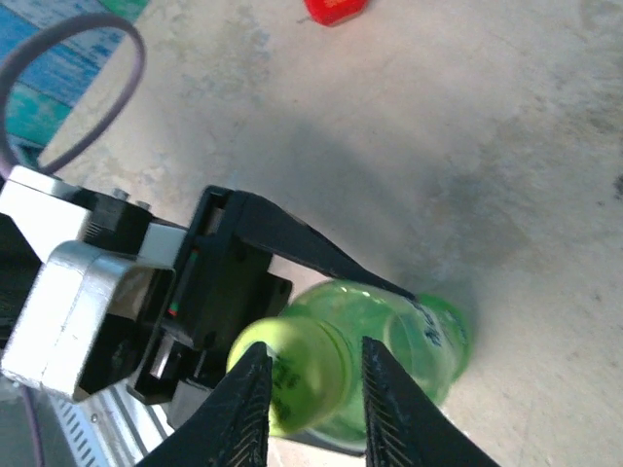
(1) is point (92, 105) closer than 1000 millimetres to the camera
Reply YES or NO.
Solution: YES
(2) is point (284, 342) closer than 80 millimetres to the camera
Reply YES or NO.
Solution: NO
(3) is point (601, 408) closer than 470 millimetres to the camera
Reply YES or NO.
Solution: YES
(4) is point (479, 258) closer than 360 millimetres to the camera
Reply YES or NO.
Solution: YES
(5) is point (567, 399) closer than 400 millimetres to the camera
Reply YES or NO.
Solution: YES
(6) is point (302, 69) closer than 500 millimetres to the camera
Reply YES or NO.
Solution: YES
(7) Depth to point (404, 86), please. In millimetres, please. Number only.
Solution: 343
